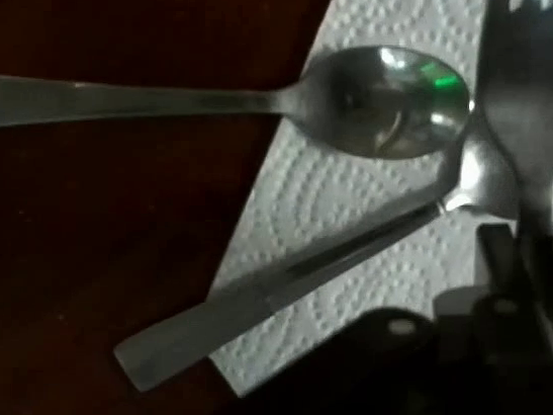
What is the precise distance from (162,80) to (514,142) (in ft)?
0.32

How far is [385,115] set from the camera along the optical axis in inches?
7.61

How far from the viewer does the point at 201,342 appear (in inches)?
8.43

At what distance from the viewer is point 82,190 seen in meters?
0.21

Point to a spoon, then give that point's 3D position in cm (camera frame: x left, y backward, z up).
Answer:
(379, 100), at (-2.7, -19.3, 2.8)

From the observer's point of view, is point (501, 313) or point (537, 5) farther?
point (537, 5)

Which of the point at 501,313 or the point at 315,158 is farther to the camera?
the point at 315,158

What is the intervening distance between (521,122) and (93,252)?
0.403ft

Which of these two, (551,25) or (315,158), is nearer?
(551,25)

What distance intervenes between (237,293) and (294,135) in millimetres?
47

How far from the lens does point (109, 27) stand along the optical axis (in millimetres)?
200

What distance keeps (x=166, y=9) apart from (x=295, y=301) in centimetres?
8.5

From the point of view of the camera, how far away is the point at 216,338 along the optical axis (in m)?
0.21

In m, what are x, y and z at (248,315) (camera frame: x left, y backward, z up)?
(0.007, -0.212, -0.030)

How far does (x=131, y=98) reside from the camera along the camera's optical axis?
0.20m

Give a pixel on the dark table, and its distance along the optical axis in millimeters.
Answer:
[6, 241], 213 millimeters

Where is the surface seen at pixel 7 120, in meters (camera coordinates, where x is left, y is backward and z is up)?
(0.068, -0.206, 0.023)

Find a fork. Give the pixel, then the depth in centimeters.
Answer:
(546, 61), 14.3 centimeters

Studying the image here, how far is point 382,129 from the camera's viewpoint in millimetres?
194

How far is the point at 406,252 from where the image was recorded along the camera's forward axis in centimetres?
20.6
